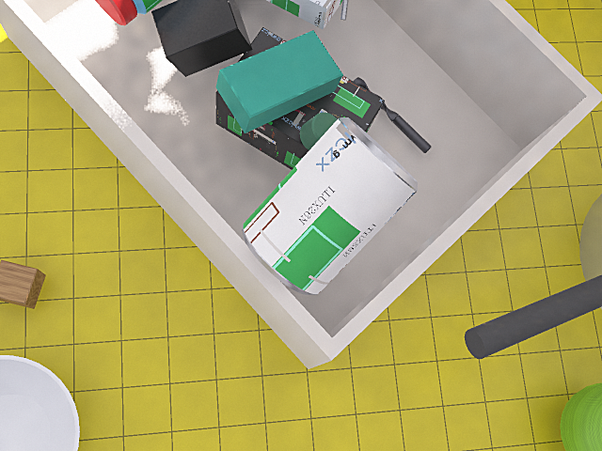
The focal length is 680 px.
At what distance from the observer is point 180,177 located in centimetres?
47.4

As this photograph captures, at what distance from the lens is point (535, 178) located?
64.0cm

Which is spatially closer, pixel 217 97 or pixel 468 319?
pixel 217 97

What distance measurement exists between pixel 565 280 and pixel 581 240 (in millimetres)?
42

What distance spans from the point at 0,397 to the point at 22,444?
4.0 centimetres

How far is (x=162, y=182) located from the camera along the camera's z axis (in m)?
0.497

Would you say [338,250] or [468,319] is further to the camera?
[468,319]

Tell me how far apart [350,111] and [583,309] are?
23.7cm

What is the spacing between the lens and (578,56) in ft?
2.231

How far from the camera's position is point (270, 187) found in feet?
1.978

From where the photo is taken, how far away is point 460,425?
0.573 m

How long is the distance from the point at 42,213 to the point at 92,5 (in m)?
0.202

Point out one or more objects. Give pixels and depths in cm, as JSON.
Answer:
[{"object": "block", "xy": [278, 81], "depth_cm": 52.1}, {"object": "can", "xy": [327, 208], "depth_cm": 44.3}, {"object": "box", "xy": [200, 33], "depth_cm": 52.5}]

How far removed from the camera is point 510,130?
0.636 m

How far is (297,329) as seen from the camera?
0.474 m

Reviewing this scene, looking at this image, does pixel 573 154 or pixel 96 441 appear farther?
pixel 573 154

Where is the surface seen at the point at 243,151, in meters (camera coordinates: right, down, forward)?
(-0.052, -0.066, 0.608)

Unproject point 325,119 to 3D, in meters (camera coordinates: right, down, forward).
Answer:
(0.019, -0.082, 0.527)
